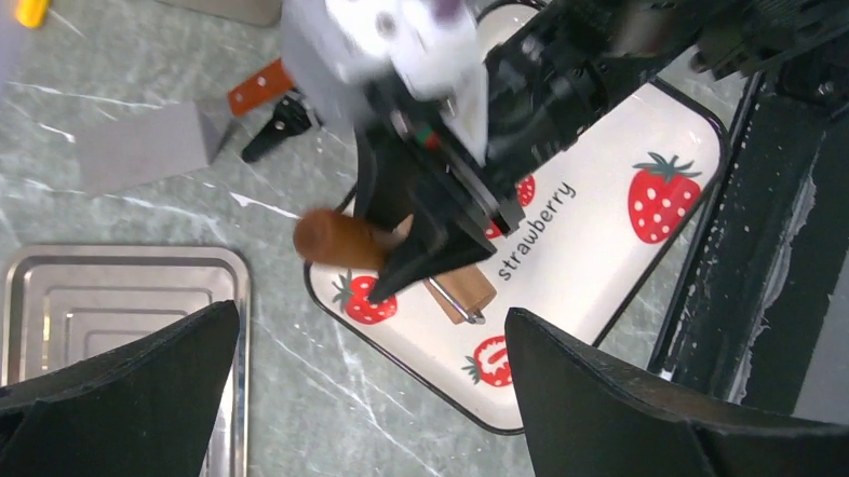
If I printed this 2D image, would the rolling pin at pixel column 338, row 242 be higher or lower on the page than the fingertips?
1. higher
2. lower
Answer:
1
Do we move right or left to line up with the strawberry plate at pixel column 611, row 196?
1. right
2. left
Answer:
1
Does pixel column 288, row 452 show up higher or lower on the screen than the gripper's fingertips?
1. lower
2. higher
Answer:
1
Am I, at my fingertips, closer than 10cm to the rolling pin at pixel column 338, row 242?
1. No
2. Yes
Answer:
2
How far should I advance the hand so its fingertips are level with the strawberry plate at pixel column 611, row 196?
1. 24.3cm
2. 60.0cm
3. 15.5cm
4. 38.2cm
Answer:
1
